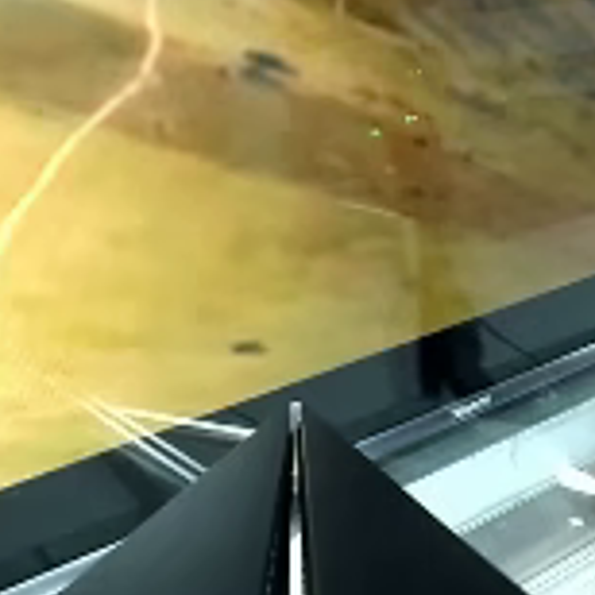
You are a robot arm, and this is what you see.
**From where the camera stands, is pixel (175, 195) or pixel (558, 523) closer?**
Pixel (175, 195).

**Determine the distance from pixel (175, 195) to pixel (558, 523). A rough figure will do.**
Approximately 31 centimeters.

**From the camera's viewpoint, is pixel (368, 198) closer in than pixel (67, 241)?**
No.

**Please tell me the depth of pixel (423, 83) as seen from the camera. A rough figure will do.**
Approximately 46 centimeters.

**In the actual world, pixel (17, 484) is how far from pixel (67, 241)? A rough figure will do.**
Approximately 10 centimeters.

**What distance separates pixel (283, 214) from the camera? A rough figure will do.**
Approximately 42 centimeters.

**camera to pixel (17, 484) distance pls
A rough figure will do.**
Approximately 38 centimeters.

